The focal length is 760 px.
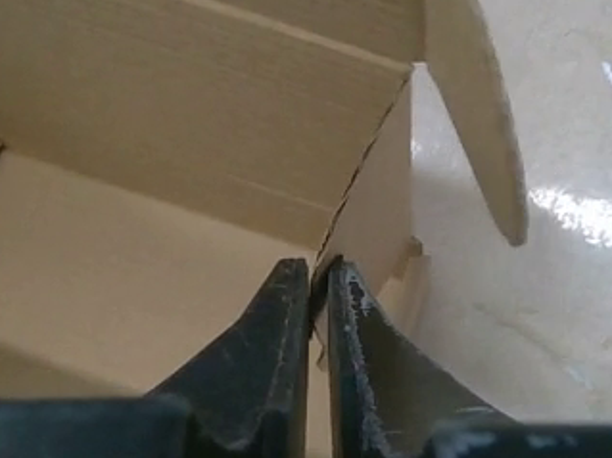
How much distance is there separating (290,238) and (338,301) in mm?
149

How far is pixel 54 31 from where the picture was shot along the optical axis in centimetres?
19.1

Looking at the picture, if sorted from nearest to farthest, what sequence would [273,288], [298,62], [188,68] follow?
[273,288] < [298,62] < [188,68]

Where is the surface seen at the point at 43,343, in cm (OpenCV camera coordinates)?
(-9.9, 4.3, 28.9)

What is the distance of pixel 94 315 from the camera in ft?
0.95

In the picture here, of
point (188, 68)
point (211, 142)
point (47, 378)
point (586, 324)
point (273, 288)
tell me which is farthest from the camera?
point (47, 378)

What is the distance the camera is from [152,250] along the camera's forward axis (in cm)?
28.8

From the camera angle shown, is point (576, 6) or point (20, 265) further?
point (20, 265)

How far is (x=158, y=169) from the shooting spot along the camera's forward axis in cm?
25.6

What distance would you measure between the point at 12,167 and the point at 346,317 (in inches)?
9.06

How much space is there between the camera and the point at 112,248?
29.1 centimetres

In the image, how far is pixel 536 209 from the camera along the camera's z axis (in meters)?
0.25

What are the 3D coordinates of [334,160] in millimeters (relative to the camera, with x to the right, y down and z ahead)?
(8, -18, 198)

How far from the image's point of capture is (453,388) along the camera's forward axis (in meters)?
0.09

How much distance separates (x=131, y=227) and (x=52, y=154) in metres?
0.04

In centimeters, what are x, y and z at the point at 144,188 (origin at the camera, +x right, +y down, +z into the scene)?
(-6.0, -1.5, 28.2)

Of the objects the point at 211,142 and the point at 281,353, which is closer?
the point at 281,353

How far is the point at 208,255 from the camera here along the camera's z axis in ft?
0.92

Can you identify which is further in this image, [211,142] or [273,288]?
[211,142]

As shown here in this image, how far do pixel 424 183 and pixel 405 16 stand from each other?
131 mm

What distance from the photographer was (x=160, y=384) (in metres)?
0.09

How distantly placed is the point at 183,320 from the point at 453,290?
100 mm

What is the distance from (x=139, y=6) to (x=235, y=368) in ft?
0.34
